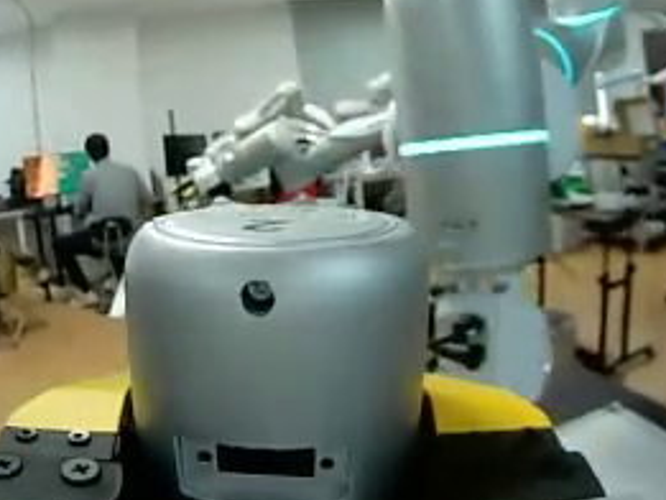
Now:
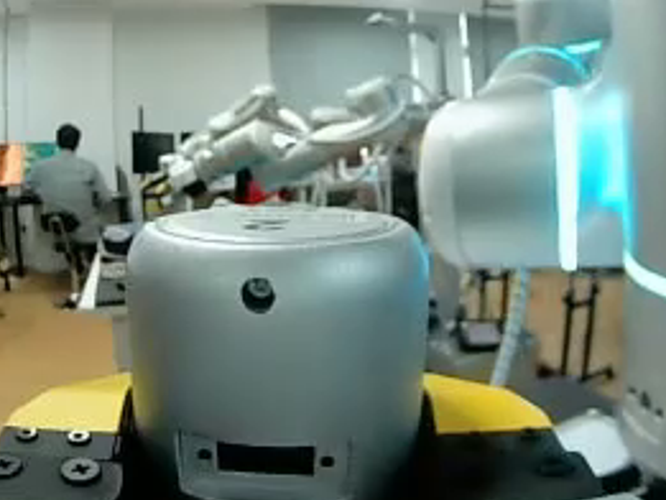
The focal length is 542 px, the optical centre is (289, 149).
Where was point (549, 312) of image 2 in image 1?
[586, 293]
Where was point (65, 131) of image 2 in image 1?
[93, 140]
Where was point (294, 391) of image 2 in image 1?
moved
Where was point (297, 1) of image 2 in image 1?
out of view
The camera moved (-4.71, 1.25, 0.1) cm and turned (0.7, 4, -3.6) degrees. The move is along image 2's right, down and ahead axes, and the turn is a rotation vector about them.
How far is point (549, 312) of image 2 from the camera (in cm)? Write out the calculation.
Same point in image 1: (586, 293)
Lens distortion: too large to triangulate
Estimated depth ≈ 290.2 cm
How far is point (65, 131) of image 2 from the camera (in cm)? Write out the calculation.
Same point in image 1: (93, 140)
Lens distortion: too large to triangulate
Estimated depth ≈ 386.9 cm
